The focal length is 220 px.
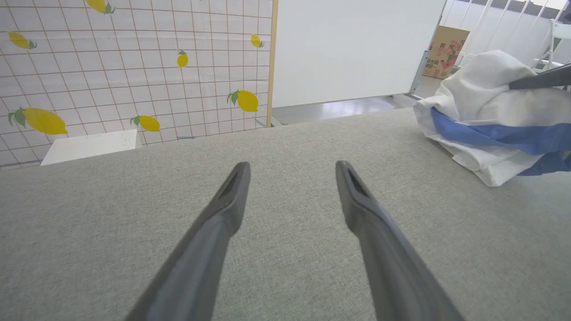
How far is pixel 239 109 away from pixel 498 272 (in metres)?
0.789

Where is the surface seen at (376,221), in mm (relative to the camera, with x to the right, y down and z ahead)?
(30, 23, 72)

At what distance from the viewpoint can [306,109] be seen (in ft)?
3.933

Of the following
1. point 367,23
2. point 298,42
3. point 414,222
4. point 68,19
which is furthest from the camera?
point 367,23

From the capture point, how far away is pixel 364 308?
0.141 m

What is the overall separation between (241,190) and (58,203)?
0.215 meters

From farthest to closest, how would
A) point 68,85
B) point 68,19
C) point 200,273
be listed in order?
1. point 68,85
2. point 68,19
3. point 200,273

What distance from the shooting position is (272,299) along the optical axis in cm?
14.0

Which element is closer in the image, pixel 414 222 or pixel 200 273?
pixel 200 273

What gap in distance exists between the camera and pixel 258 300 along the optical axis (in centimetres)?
13.9

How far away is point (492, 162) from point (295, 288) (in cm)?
30.8

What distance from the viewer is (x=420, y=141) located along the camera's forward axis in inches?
13.75

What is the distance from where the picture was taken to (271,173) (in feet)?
0.806

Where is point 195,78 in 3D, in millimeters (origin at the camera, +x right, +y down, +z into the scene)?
(-289, -241, 698)

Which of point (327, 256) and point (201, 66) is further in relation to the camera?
point (201, 66)

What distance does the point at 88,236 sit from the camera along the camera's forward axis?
164 millimetres

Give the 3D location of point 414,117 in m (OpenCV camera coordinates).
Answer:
(0.269, -0.074, 0.450)

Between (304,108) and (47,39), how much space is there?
98.4 centimetres

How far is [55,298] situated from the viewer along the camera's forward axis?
0.415ft

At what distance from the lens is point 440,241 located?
0.191 metres

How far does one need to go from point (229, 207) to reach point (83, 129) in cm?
81.2

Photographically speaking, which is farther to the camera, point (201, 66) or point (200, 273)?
point (201, 66)

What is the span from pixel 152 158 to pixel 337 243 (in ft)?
0.749
